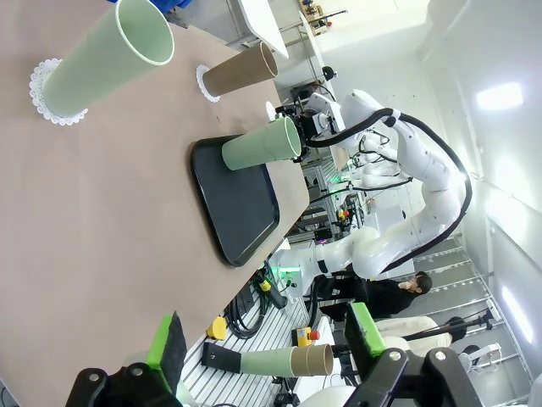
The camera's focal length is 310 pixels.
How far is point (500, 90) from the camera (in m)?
2.371
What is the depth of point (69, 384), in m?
0.237
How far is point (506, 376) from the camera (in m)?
2.227
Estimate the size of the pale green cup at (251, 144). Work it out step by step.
True size ~ 16.7 cm
Edges: (222, 151), (297, 135)
Apparent size = sqrt((297 - 222)**2 + (151 - 135)**2) = 77 px
